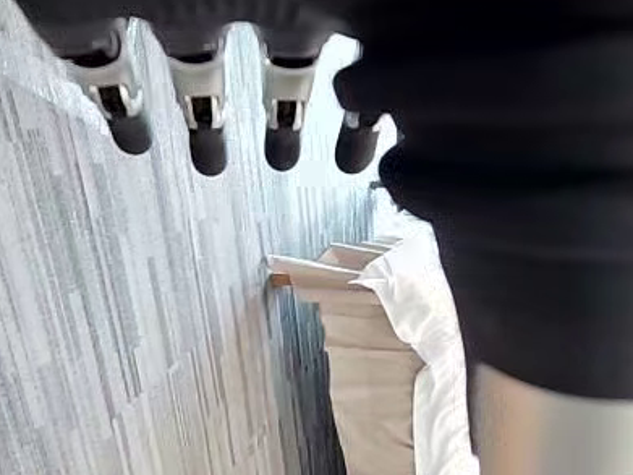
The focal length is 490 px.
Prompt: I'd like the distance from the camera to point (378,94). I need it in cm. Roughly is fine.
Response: About 6 centimetres from the camera.

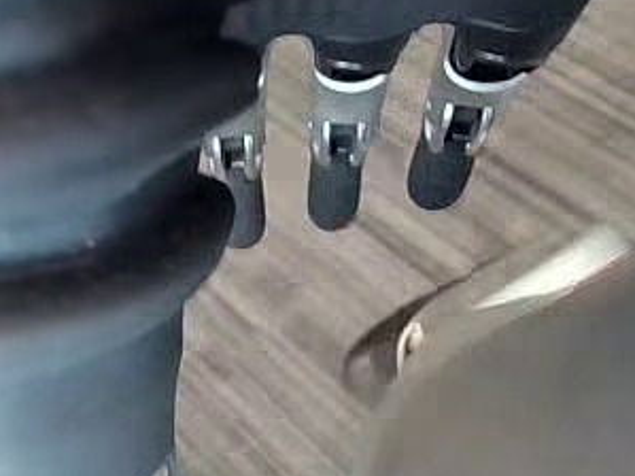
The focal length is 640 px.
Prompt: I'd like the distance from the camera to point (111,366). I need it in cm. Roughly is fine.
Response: About 6 centimetres from the camera.

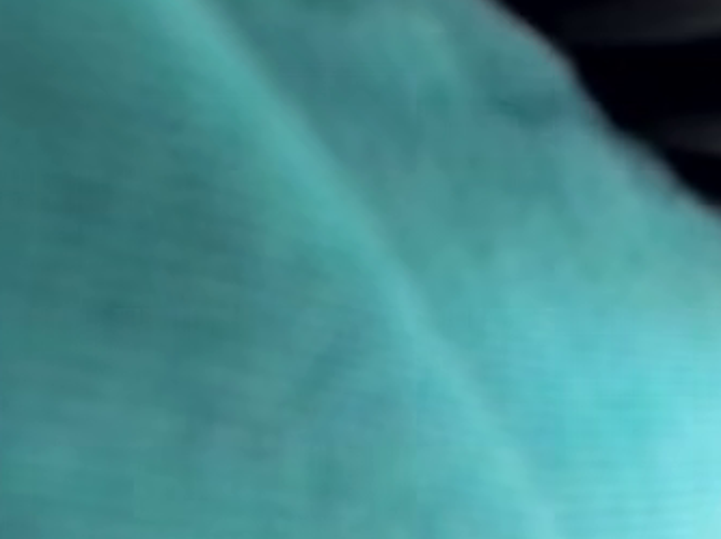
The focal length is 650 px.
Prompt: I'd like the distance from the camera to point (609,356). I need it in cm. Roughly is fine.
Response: About 6 centimetres from the camera.

